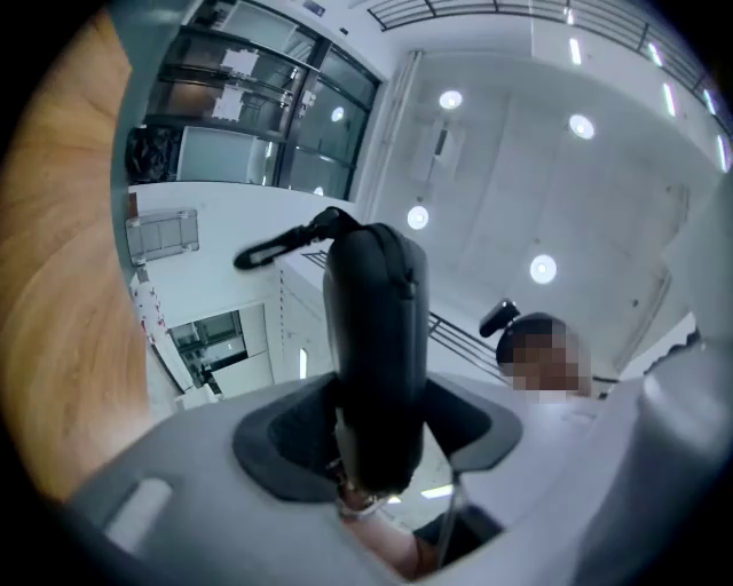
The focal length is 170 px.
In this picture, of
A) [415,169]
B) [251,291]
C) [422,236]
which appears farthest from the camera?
[422,236]

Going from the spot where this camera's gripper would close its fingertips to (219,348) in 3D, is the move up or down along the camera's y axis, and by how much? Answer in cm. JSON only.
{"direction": "down", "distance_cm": 125.0}

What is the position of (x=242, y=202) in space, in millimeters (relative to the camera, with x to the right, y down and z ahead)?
(-2007, -1356, 2084)

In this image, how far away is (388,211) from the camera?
4.389 metres

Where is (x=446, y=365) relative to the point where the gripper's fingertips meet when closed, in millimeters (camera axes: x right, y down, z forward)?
(677, 661, 1388)

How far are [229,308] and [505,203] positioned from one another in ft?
19.811

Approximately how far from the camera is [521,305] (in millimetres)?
3263

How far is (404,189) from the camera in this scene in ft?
13.172

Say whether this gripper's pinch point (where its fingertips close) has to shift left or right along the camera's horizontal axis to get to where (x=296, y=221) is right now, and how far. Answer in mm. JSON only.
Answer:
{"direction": "left", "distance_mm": 1473}

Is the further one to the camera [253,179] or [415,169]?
[415,169]

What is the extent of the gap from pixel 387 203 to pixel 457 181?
6.089 ft

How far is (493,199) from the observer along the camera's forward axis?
320.2 centimetres

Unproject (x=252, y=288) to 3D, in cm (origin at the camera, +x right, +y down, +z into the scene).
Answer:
(-226.4, -3.3, 283.4)

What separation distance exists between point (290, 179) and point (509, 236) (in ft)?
15.361

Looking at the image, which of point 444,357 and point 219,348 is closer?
point 444,357

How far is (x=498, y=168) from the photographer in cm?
293.5

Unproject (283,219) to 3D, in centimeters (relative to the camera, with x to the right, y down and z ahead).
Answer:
(-161.3, -128.0, 274.5)

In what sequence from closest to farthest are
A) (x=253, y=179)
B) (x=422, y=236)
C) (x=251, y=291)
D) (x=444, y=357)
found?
(x=444, y=357), (x=253, y=179), (x=251, y=291), (x=422, y=236)

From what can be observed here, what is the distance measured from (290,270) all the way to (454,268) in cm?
363.0

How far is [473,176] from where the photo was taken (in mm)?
3307

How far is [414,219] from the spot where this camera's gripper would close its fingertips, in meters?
3.947

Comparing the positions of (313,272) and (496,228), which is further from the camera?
(496,228)

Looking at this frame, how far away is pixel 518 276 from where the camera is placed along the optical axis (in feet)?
10.626

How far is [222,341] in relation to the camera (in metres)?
3.038

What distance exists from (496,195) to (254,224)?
4.903m

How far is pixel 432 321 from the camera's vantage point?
7.860 ft

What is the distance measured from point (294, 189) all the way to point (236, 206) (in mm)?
1271
